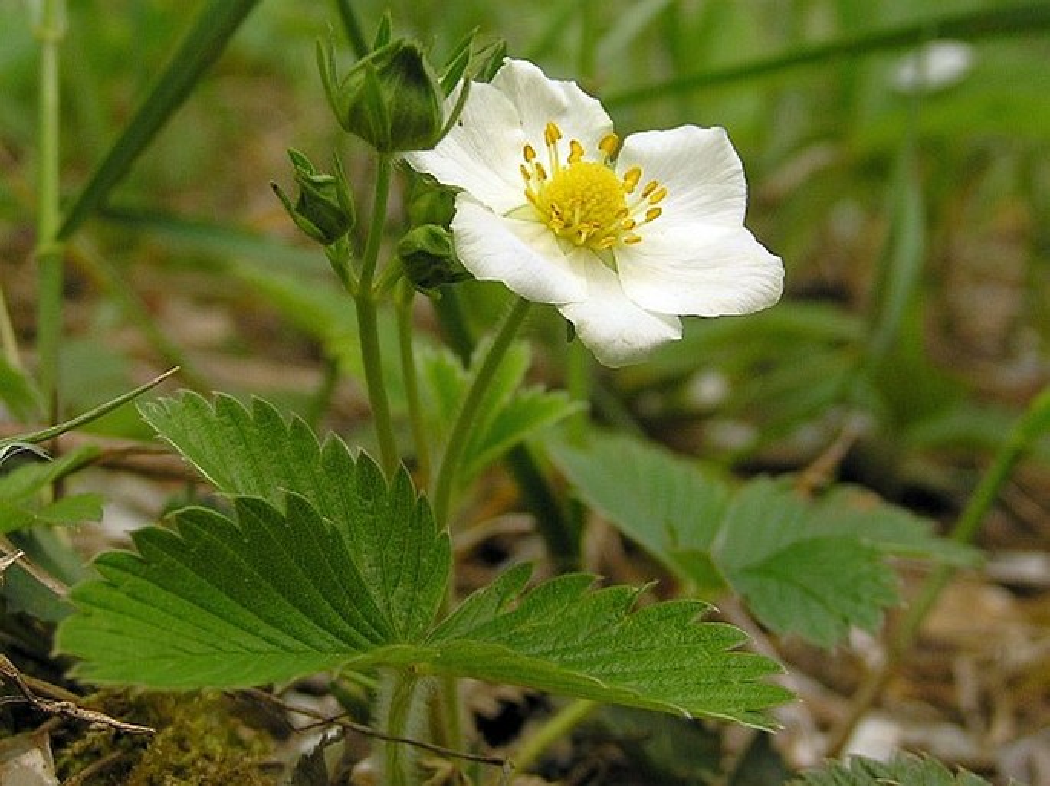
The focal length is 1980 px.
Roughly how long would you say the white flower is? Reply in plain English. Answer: Maybe 21 mm.
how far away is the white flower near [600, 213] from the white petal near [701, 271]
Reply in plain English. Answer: Roughly 7 mm.
